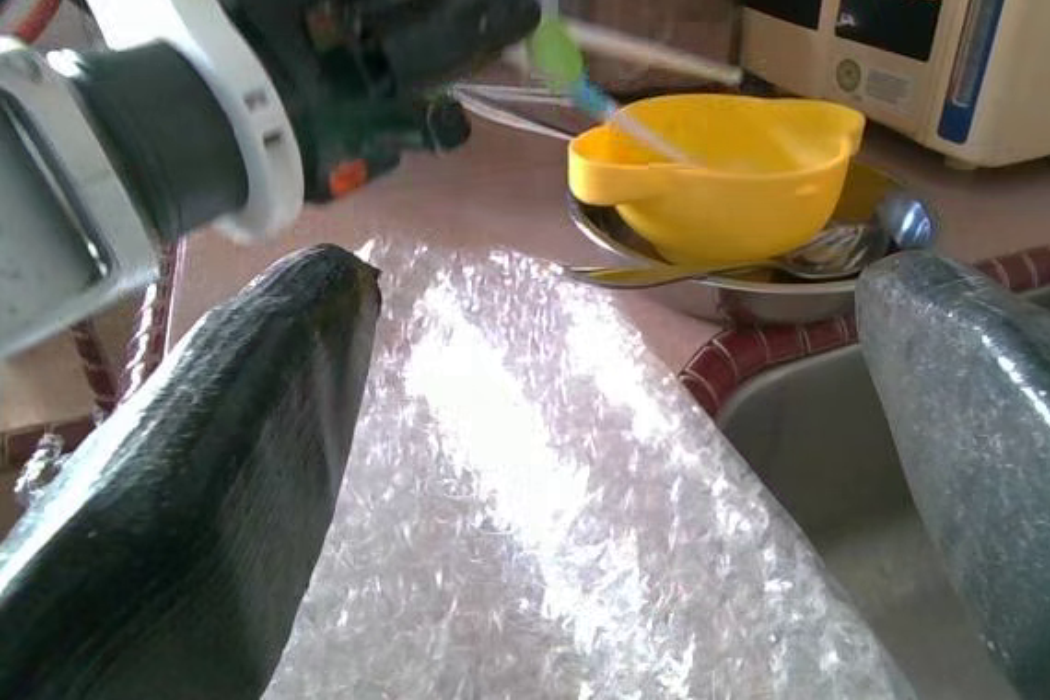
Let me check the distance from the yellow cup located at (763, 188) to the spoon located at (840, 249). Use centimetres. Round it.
It's about 5cm.
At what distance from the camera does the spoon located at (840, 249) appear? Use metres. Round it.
0.30m.
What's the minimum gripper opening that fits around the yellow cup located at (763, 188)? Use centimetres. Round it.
I'd put it at 11cm.
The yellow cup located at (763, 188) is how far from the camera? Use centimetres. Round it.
Estimated at 27cm.
